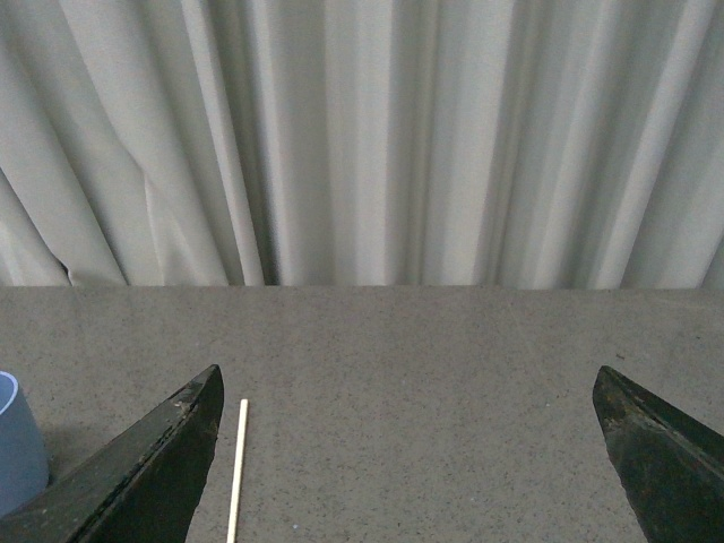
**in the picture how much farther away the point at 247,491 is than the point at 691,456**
12.3 in.

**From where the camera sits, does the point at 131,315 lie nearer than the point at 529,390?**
No.

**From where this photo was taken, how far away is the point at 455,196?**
24.8 in.

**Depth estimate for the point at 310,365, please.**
20.6 in.

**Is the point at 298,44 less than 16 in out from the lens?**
No.

